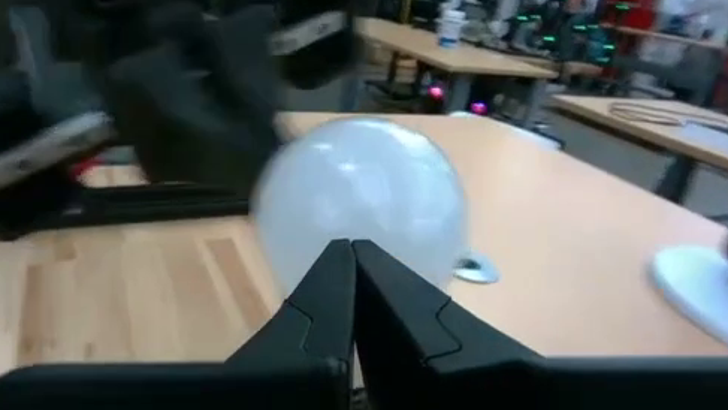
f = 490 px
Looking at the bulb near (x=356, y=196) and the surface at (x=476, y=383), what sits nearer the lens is the surface at (x=476, y=383).
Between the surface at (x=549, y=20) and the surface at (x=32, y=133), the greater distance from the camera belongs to the surface at (x=549, y=20).
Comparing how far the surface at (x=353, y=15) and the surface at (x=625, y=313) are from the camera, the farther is the surface at (x=625, y=313).
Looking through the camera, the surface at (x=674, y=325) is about 60.3 cm away.
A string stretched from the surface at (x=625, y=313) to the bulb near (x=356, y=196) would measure 58.2 cm.
